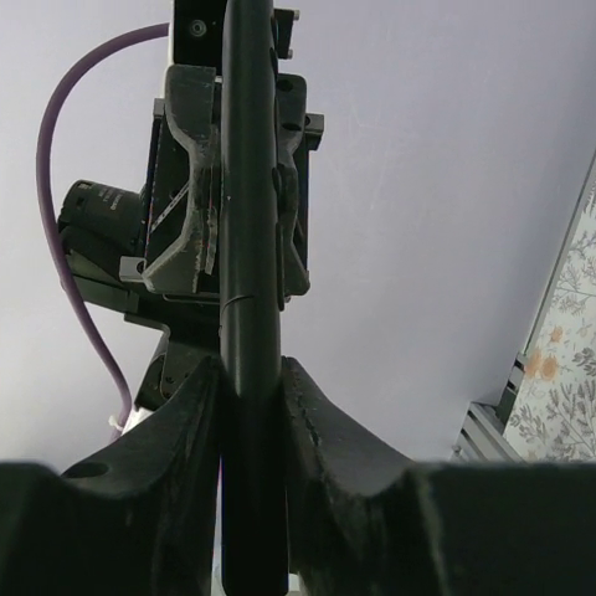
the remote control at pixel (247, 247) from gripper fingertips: 4 centimetres
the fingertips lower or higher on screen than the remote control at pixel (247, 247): lower
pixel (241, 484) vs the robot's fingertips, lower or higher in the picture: lower
